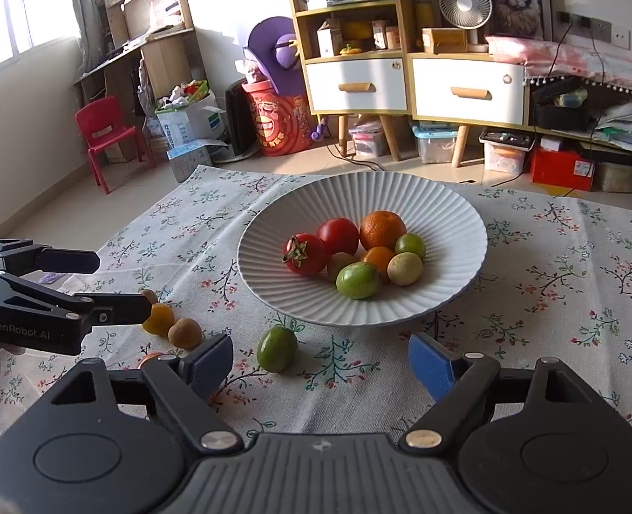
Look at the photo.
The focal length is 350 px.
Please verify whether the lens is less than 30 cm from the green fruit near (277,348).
Yes.

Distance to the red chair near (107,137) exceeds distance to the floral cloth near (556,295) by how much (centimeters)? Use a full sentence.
The front-to-back separation from the floral cloth near (556,295) back to the red chair near (107,137) is 141 cm.

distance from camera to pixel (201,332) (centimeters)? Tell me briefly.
The distance from the camera to pixel (201,332) is 27 cm.

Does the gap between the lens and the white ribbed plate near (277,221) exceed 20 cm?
Yes.

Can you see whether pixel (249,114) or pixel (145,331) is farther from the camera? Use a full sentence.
Given pixel (249,114) and pixel (145,331), the farther one from the lens is pixel (249,114).

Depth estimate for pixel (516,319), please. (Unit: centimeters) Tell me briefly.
Along the camera's viewing axis, pixel (516,319) is 23 cm out.

